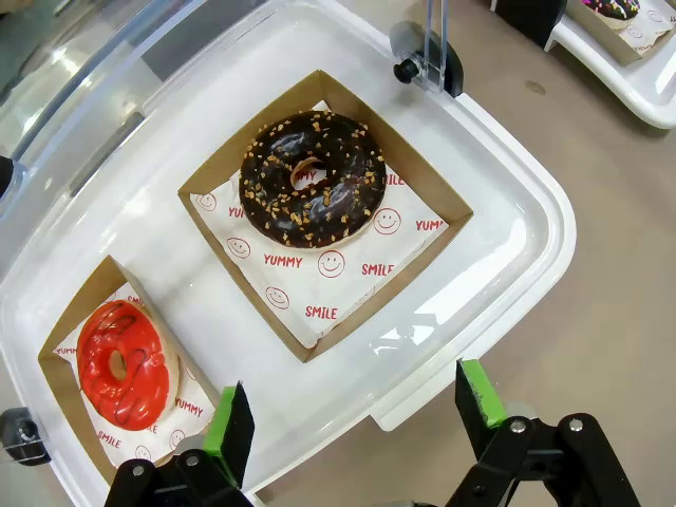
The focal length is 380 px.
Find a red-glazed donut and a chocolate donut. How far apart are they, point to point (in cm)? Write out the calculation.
Red-glazed donut: at (132, 400), depth: about 21.8 cm
Chocolate donut: at (313, 217), depth: about 21.3 cm
Gap in the image plane: about 17.1 cm
Depth gap = 21.8 - 21.3 = 0.5 cm
Total distance = sqrt(gap in the image plane^2 + depth gap^2) = sqrt(17.1^2 + 0.5^2) = 17.1 cm
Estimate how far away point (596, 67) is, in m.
0.21
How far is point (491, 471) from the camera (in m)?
0.07
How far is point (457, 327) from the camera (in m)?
0.22
